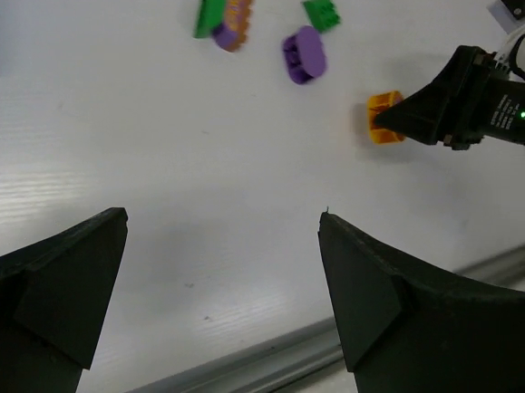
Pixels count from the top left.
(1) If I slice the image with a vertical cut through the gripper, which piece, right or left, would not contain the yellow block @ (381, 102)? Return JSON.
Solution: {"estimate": "left"}
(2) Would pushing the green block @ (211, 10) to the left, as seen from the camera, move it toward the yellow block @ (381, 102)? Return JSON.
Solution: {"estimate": "no"}
